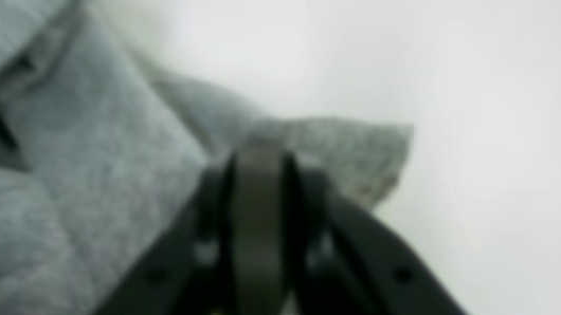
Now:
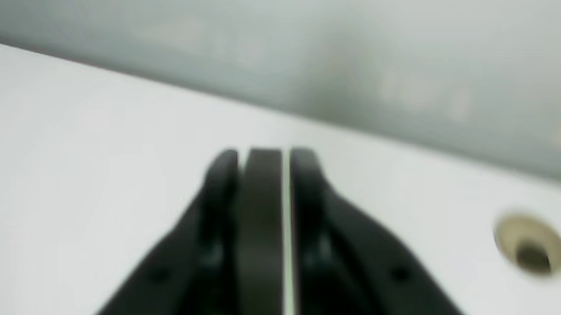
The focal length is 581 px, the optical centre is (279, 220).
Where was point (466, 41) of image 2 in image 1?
out of view
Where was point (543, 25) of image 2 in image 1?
out of view
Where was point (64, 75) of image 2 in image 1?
out of view
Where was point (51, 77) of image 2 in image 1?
out of view
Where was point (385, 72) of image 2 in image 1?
out of view
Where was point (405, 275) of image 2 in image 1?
on the gripper
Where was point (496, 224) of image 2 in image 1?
out of view
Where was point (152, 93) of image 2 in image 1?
out of view
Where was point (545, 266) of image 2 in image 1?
out of view
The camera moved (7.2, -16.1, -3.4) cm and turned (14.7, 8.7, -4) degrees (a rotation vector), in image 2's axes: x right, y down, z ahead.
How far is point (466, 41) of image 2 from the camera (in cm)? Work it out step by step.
In image 1: out of view, so can't triangulate
Depth ≈ 54.1 cm
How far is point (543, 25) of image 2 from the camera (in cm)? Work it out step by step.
In image 1: out of view, so can't triangulate
Depth ≈ 51.9 cm
